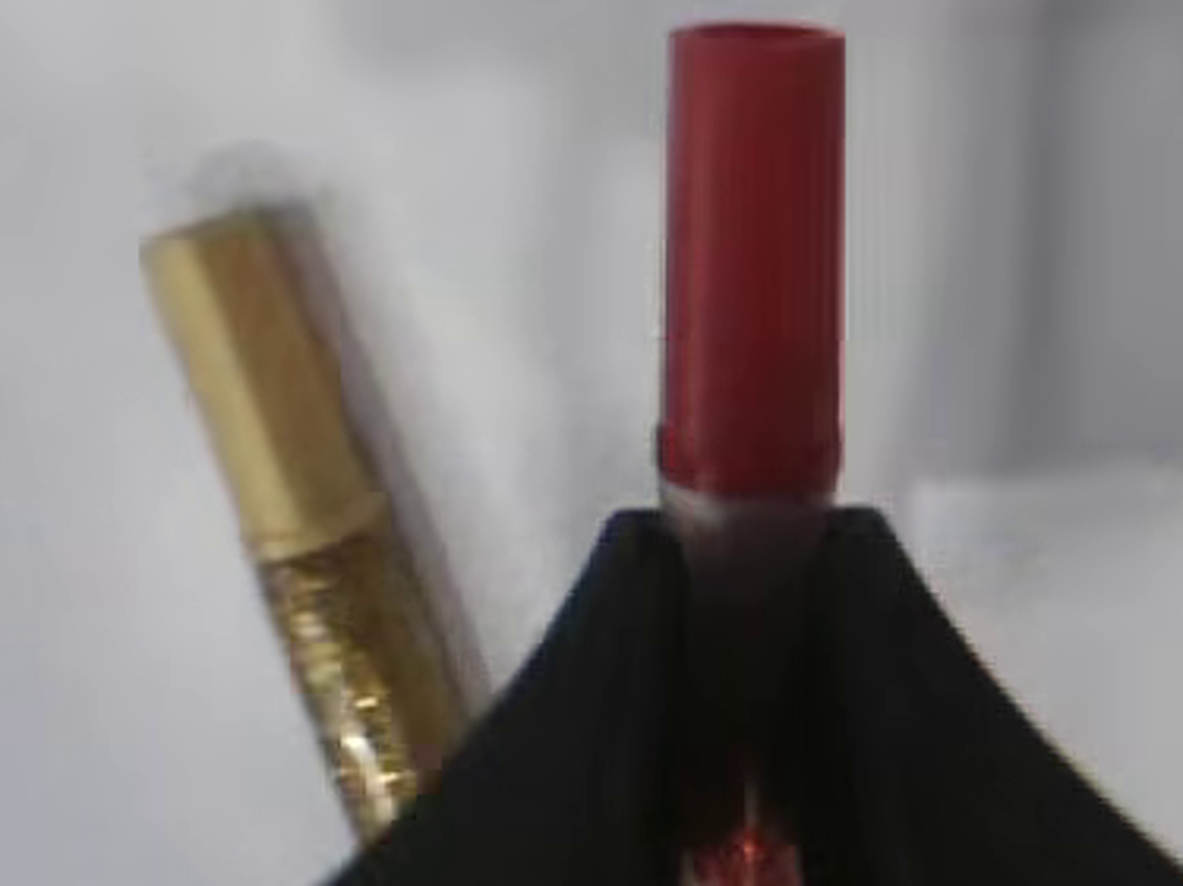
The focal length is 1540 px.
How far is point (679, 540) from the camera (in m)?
0.108
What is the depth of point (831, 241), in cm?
10.6
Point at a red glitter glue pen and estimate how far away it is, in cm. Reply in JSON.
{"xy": [755, 108], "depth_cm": 10.2}
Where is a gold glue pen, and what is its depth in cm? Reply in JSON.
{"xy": [342, 588], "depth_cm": 15.5}
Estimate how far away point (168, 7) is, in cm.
15.4
